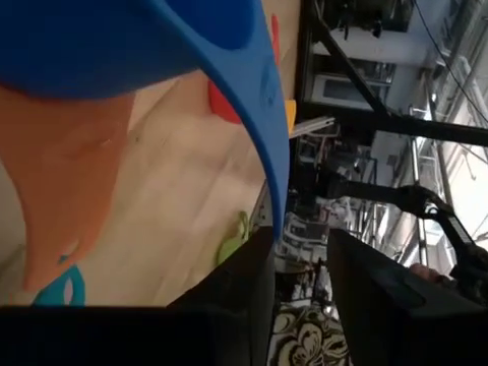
(1) pointing at the bright blue cup at pixel 63,49: required horizontal and vertical move
(in m) Reply in plain English.
Solution: The horizontal and vertical correction to target the bright blue cup at pixel 63,49 is 0.059 m left and 0.059 m up.
(2) Depth reading at the bright blue cup at pixel 63,49 (m)? Reply in plain English.
Solution: Measured from the camera, the bright blue cup at pixel 63,49 is 0.075 m away.
